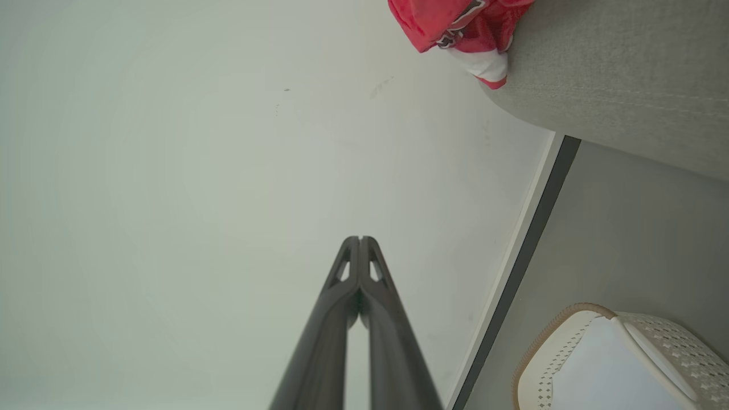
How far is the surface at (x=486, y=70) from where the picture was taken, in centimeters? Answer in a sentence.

The camera sees the surface at (x=486, y=70) at a depth of 25.9 cm.

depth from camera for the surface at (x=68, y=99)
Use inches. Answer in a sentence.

The surface at (x=68, y=99) lies at roughly 18.2 in from the camera.

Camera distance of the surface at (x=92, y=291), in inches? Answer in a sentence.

From the lens, the surface at (x=92, y=291) is about 25.2 in away.

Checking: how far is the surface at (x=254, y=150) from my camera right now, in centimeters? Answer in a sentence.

From the lens, the surface at (x=254, y=150) is about 52.7 cm away.

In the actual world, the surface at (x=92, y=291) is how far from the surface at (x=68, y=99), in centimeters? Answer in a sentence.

The surface at (x=92, y=291) and the surface at (x=68, y=99) sit about 44.2 cm from each other.

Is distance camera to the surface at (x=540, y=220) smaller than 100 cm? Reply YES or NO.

YES

